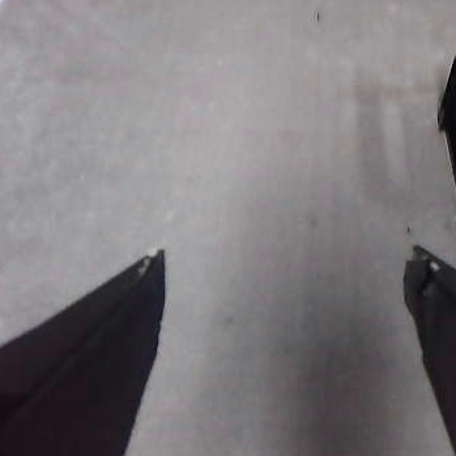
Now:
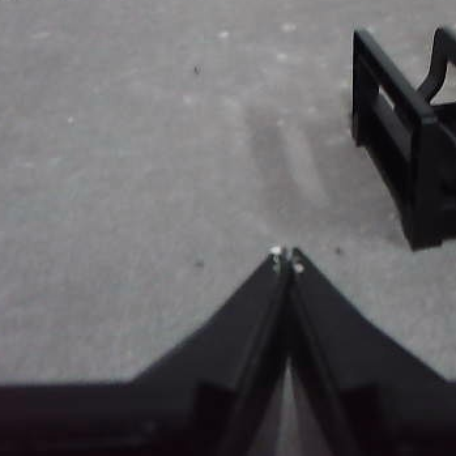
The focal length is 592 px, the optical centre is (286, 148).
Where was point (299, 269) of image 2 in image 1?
on the gripper
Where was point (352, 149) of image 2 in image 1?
[434, 133]
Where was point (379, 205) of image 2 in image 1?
[445, 194]
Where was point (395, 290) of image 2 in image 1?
hidden
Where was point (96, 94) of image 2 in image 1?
[237, 33]
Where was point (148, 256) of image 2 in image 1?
[280, 210]
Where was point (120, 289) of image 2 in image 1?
[263, 234]
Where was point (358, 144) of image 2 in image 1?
[440, 129]
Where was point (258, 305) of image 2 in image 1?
on the gripper
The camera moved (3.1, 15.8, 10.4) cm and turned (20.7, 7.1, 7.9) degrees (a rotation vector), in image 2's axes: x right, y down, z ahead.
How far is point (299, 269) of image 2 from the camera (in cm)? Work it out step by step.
Same point in image 1: it moves with the camera, so can't triangulate
Depth ≈ 11.8 cm
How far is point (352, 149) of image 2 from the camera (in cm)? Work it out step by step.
Same point in image 1: (434, 133)
Lens distortion: small
Without the rotation = (434, 133) rotated by (-20.7, -7.1, -7.9) degrees = (375, 336)
Parallax in y = 336 - 149 = 187 px
Pixels from centre = 336 - 148 = 188 px
Depth = (focal length × move down - pixels from centre × move ahead) / parallax = (592 × 15.8 - 188 × 10.4) / 187 = (9353.6 - 1955.2) / 187 = 7398.4 / 187 = 39.6 cm
